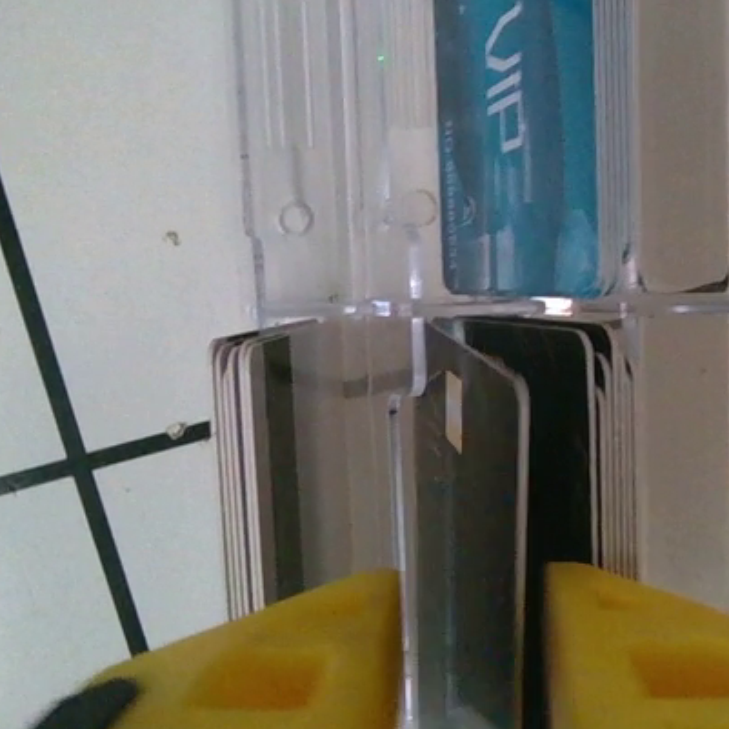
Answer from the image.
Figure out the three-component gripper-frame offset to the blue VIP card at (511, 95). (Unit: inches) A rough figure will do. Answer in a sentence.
For the jaws to reach the blue VIP card at (511, 95), they need to travel 0 inches to the right, 2 inches up and 1 inch forward.
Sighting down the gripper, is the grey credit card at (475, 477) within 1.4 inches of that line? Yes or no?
Yes.
